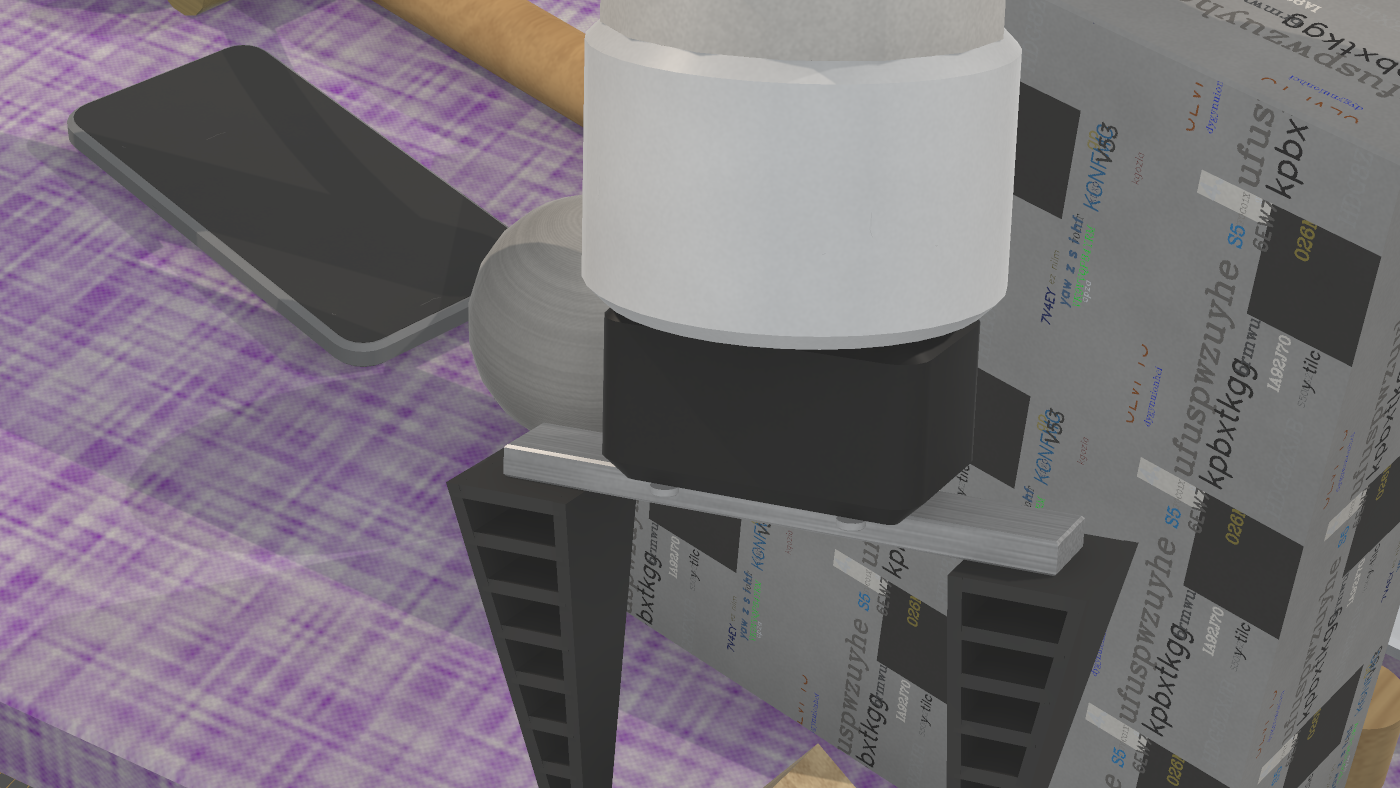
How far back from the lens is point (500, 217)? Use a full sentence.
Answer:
In camera coordinates, point (500, 217) has a depth of 82.2 cm.
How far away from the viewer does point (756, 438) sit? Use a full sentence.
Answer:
In this image, the depth of point (756, 438) is roughly 46.0 cm.
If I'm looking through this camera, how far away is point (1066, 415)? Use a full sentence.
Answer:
From the look of it, point (1066, 415) is 56.3 cm from the camera.
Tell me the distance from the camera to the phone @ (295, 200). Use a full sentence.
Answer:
The distance from the camera to the phone @ (295, 200) is 80.9 cm.
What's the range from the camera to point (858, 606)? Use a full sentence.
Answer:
The depth of point (858, 606) is 63.5 cm.
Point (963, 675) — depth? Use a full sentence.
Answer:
From where the picture was taken, point (963, 675) is about 46.2 cm away.
